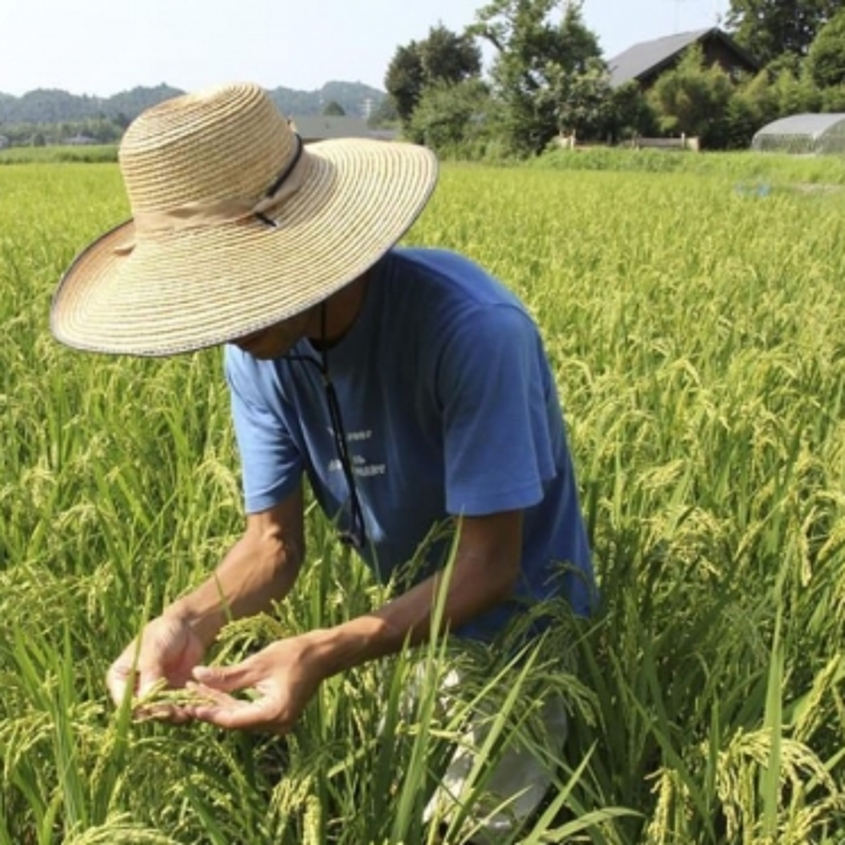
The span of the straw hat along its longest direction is 0.42 m.
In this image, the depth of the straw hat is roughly 1.34 m.
